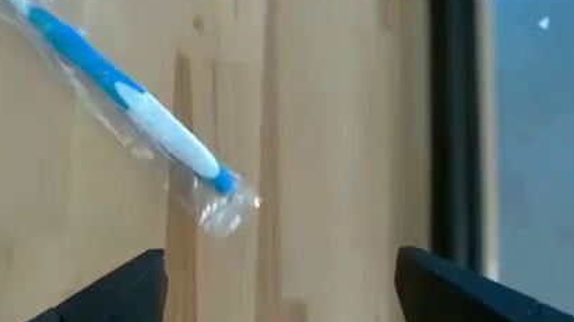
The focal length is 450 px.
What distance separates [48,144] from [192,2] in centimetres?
9.9

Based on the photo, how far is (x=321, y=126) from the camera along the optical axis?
241 millimetres

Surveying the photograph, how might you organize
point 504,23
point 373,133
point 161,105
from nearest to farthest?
point 161,105 → point 373,133 → point 504,23

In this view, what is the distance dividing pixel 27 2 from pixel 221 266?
0.500ft

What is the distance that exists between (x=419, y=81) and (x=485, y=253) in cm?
10.0

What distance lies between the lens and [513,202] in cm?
31.9

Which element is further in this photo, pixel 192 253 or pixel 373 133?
pixel 373 133

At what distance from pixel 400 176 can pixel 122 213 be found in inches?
5.78

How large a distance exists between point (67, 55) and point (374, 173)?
164mm

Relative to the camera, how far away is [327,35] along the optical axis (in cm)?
25.1

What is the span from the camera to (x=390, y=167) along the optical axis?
0.822 feet

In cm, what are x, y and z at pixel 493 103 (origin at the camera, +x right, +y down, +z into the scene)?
(11.4, -3.1, 26.4)

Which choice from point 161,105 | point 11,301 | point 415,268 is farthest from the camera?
point 161,105

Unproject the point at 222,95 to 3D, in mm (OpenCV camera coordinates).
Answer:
(-33, -33, 226)

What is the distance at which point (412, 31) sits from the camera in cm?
26.9

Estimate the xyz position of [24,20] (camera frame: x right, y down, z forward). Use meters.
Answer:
(-0.121, -0.065, 0.200)

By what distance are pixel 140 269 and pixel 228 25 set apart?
0.171 m

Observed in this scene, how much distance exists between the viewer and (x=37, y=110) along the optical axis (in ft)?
0.643

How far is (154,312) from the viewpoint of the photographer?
0.090 metres

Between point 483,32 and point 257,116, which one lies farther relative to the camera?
point 483,32

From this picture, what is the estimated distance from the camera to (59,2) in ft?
0.676

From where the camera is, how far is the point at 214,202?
0.217m
